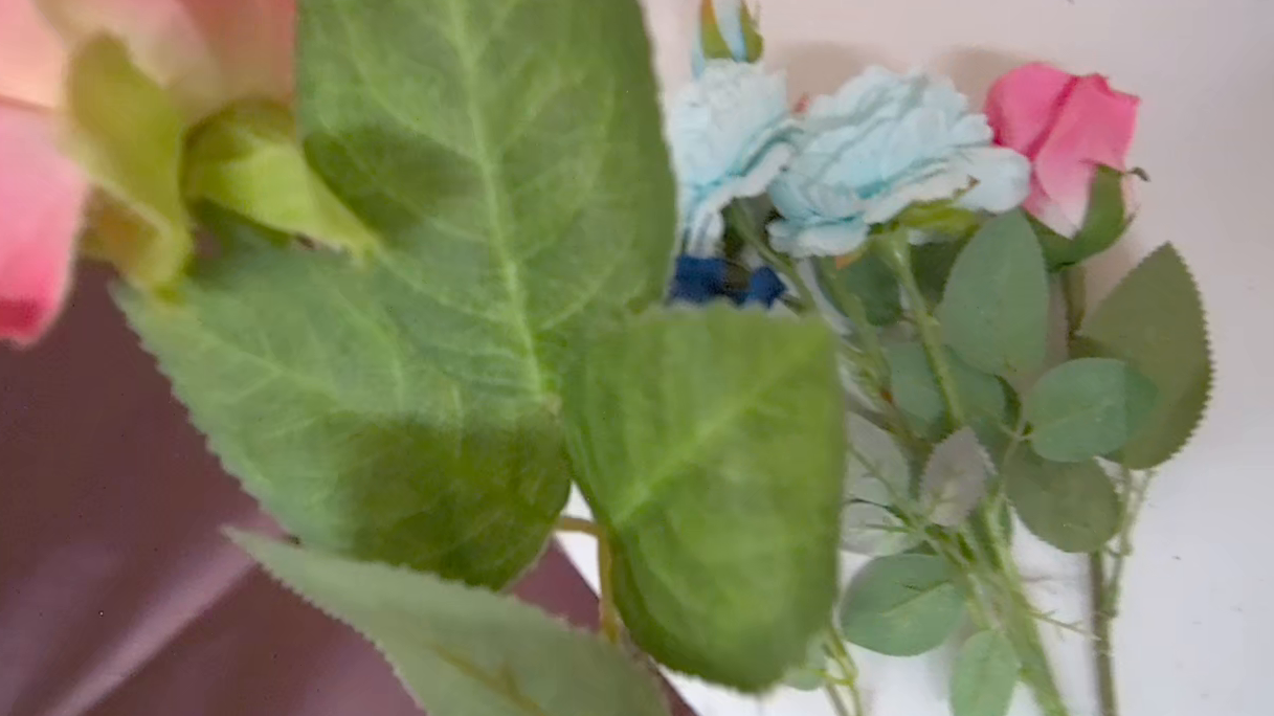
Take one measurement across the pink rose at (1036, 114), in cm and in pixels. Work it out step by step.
Actual size ~ 4.3 cm
Endpoints: (997, 81), (1097, 167)
Size in the image = sqrt((1097 - 997)**2 + (167 - 81)**2) = 132 px
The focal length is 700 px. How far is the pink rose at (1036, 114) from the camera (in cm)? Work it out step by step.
Distance from the camera = focal length * actual size / size in the image = 700 * 4.3 / 132 = 22.8 cm
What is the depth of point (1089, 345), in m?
0.241
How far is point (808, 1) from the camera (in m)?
0.295
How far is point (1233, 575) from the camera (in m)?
0.242
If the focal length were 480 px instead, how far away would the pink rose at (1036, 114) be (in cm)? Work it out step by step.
Distance from the camera = focal length * actual size / size in the image = 480 * 4.3 / 132 = 15.6 cm
